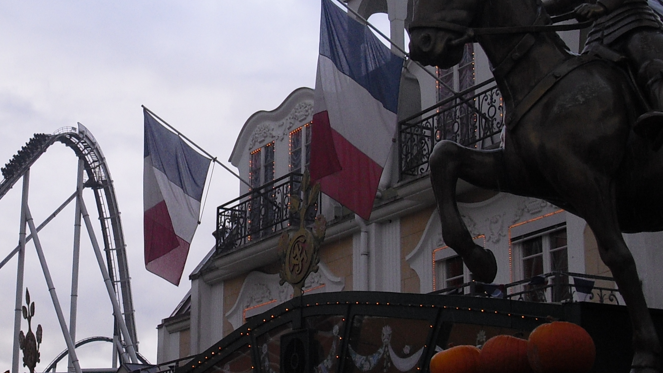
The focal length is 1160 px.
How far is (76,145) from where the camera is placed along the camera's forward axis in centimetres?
3940

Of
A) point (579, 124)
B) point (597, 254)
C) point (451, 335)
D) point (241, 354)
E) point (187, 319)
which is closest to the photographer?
point (579, 124)

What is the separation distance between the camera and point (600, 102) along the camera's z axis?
7.13 meters

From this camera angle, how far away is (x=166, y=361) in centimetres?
2951

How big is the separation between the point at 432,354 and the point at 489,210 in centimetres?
786

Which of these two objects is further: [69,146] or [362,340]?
[69,146]

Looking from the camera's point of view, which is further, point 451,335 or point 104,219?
point 104,219

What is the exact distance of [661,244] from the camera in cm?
1561

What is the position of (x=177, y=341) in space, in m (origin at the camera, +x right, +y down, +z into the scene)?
(-3.96, 3.99, 29.86)

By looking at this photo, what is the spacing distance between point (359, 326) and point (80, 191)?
26770mm

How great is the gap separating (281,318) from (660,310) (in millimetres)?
6319

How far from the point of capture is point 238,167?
2552 centimetres

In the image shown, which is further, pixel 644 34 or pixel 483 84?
pixel 483 84

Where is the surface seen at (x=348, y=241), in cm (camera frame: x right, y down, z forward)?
(31, 103, 2195)

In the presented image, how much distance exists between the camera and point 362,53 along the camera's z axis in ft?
59.7

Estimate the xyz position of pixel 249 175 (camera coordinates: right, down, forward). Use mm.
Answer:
(-1767, -246, 25156)

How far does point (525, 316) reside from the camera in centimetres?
975

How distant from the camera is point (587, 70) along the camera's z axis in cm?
731

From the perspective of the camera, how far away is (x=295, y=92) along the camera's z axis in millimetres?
23957

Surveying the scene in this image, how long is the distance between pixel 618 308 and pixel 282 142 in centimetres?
1685

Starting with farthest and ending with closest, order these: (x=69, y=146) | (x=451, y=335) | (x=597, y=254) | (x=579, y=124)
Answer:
(x=69, y=146), (x=597, y=254), (x=451, y=335), (x=579, y=124)

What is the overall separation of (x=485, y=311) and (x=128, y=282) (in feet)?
101

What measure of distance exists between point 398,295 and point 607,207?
467cm
